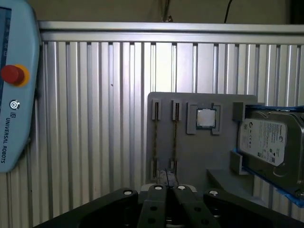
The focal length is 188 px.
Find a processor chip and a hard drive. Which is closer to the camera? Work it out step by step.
Processor chip: at (205, 118), depth ~ 33.9 cm
Hard drive: at (268, 143), depth ~ 26.4 cm
Depths: 26.4 < 33.9
Closer: hard drive
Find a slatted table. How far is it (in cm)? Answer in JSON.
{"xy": [95, 119], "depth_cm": 35.5}
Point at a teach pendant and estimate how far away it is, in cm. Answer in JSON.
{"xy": [14, 95], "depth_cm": 31.2}
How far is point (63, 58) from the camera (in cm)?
34.7
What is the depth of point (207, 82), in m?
0.35
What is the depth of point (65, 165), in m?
0.36
